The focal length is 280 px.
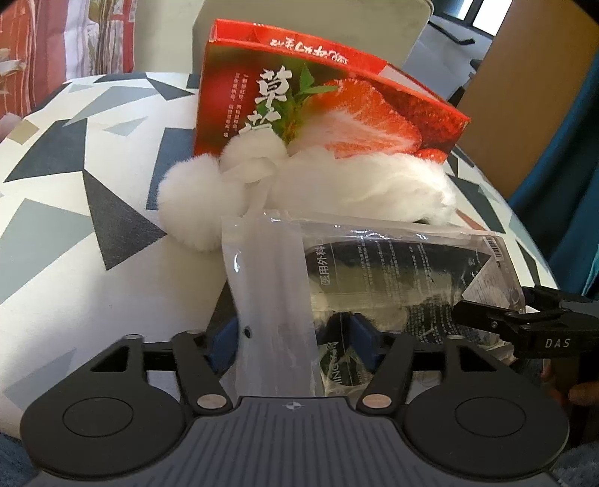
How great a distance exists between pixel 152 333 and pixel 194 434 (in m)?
0.122

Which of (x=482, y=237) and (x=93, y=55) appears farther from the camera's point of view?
(x=93, y=55)

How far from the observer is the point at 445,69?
42.85 inches

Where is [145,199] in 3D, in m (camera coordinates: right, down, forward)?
(-0.127, -0.045, 0.213)

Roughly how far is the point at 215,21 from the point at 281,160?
10.93 inches

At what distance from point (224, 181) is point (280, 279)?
0.096 m

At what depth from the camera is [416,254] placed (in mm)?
176

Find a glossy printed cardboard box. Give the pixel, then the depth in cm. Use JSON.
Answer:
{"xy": [329, 108], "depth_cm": 23.4}

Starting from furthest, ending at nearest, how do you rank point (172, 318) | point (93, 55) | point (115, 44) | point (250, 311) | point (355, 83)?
point (115, 44) > point (93, 55) > point (355, 83) > point (172, 318) > point (250, 311)

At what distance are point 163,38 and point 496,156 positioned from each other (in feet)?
5.403

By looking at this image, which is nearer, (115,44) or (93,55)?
(93,55)

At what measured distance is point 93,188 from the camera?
0.664 feet

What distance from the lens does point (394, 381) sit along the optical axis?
2.61 inches

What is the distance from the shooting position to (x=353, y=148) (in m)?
0.276

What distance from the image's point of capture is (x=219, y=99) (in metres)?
0.205

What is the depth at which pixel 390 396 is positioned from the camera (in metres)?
0.060

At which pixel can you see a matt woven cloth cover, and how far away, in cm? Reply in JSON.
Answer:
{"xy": [75, 225], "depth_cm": 17.4}

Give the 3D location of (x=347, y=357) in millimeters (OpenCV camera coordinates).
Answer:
(28, 55, 138)

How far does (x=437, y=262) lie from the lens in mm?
182
